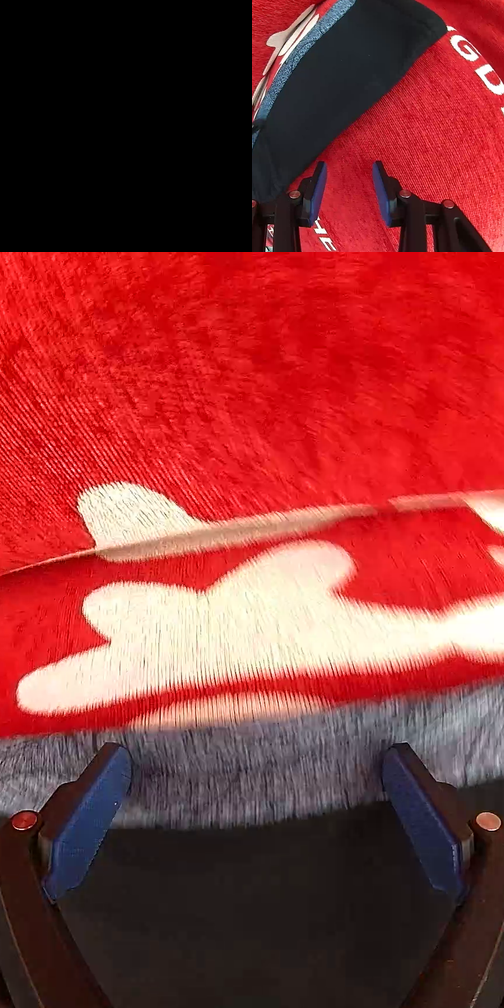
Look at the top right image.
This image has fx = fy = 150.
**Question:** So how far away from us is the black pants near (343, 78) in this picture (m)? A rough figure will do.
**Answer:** About 0.14 meters.

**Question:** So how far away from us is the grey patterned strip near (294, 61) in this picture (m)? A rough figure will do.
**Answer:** About 0.18 meters.

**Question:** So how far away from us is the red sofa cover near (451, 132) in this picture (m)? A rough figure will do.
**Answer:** About 0.11 meters.

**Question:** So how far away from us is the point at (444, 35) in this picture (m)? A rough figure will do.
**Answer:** About 0.13 meters.

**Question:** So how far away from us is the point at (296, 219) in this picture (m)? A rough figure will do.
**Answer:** About 0.06 meters.

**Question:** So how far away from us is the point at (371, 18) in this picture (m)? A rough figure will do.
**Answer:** About 0.13 meters.

